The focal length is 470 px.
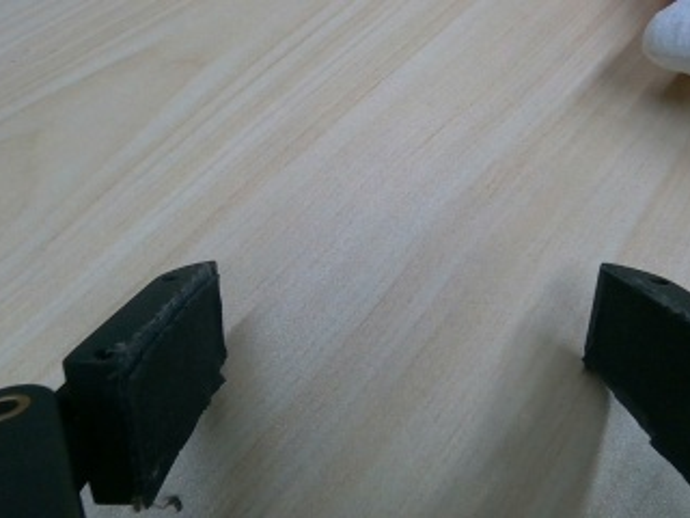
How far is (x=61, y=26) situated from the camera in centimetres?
16.5

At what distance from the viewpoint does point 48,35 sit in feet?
0.534

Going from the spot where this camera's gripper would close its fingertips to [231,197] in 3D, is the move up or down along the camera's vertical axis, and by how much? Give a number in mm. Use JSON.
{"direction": "up", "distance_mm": 23}

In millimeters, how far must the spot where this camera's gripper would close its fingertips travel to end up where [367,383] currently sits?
25

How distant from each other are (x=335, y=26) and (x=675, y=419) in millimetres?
149

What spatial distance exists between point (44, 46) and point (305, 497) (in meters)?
0.166

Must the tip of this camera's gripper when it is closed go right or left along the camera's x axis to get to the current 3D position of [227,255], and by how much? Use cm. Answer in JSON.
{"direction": "left", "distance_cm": 4.5}

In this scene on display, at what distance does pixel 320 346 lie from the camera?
4.24 inches

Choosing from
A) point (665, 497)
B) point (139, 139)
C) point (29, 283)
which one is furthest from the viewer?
point (139, 139)

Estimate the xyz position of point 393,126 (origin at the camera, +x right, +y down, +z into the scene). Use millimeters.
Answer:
(14, -39, 138)

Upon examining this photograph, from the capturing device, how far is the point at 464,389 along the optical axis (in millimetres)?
102

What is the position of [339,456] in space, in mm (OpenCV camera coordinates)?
(-1, 41, 96)

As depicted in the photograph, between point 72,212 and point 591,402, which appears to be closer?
point 591,402

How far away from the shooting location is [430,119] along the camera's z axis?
0.138 metres

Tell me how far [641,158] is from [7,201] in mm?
177

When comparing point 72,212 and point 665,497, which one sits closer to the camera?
point 665,497

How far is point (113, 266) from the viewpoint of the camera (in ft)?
0.392

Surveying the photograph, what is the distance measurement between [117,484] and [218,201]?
7.9 cm

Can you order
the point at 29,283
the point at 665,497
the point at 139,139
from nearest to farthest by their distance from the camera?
the point at 665,497, the point at 29,283, the point at 139,139

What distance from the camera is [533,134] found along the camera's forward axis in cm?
13.4

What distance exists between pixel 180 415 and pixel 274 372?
0.034 metres

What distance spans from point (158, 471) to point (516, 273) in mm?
87

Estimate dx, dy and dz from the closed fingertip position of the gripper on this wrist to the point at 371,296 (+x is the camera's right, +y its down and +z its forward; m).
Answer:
(-0.008, 0.003, 0.001)

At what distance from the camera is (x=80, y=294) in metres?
0.116

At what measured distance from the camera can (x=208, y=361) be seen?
0.086 m

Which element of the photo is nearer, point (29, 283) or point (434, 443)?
point (434, 443)

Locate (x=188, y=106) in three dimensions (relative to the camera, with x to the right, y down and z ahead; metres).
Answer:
(-0.048, -0.047, 0.145)
